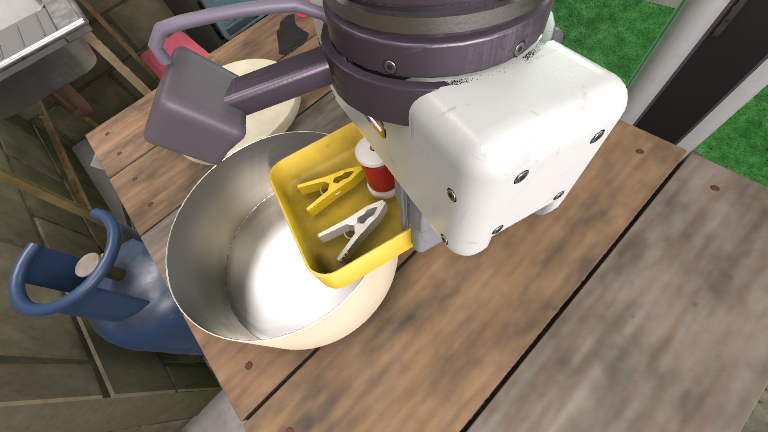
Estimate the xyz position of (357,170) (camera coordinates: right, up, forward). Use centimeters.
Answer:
(-2.1, 3.6, 23.9)

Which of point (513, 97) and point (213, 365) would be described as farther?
point (213, 365)

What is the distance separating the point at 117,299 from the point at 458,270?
68.8cm

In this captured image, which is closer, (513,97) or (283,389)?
(513,97)

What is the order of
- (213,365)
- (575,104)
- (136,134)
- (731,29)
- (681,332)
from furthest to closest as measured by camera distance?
(731,29)
(136,134)
(213,365)
(681,332)
(575,104)

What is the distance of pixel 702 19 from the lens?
54.6cm

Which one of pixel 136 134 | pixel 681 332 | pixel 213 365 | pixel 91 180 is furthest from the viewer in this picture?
pixel 91 180

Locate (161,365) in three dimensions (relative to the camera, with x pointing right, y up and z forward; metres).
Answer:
(-0.626, -0.421, 0.860)

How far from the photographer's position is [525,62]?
0.253 feet

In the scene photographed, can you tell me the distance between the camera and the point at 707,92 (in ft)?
2.081

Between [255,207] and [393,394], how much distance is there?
0.256m

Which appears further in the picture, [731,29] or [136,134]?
[731,29]

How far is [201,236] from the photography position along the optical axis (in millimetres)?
309

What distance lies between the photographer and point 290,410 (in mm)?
269

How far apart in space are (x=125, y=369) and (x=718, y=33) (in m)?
1.434

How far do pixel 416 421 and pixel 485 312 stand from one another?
0.356ft

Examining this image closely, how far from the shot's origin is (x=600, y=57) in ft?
4.608

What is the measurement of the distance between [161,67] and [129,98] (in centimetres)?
63.1

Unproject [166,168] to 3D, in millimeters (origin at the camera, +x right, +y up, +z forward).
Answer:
(-308, 67, 432)

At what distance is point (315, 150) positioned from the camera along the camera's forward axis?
9.71 inches

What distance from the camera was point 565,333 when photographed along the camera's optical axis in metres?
0.263

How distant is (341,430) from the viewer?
10.10 inches

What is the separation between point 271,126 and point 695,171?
0.486 m
